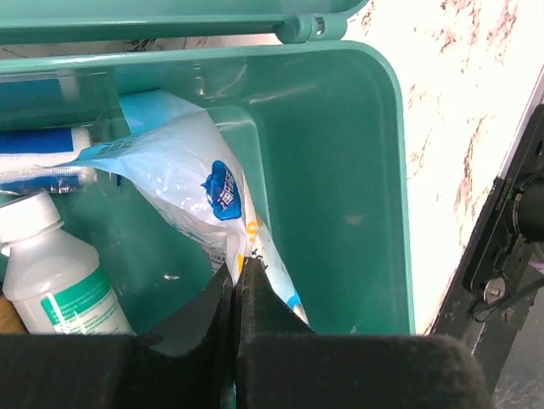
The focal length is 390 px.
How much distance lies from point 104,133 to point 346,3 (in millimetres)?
134

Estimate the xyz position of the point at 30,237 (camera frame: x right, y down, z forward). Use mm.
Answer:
(-112, 15, 173)

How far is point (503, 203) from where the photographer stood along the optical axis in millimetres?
372

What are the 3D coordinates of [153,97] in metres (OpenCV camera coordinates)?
(-0.044, -0.040, 0.143)

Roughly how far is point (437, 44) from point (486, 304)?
0.804 ft

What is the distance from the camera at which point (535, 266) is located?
1.344 ft

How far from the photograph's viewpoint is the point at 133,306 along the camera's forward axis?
0.229 metres

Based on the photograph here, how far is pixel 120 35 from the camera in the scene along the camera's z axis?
116 mm

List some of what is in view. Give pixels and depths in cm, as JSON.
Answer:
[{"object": "limp pouch", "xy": [188, 174], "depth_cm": 11.0}]

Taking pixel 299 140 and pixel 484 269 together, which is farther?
pixel 484 269

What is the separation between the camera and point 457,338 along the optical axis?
373mm

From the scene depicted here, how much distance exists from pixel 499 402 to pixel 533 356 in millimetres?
66

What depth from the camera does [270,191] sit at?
10.12 inches

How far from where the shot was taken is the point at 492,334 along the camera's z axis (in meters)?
0.393

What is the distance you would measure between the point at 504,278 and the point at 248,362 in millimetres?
422

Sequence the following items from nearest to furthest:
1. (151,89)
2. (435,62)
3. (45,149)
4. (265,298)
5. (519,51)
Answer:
(265,298), (151,89), (45,149), (435,62), (519,51)

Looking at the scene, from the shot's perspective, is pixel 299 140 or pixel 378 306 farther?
pixel 299 140

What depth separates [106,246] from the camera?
0.220 metres
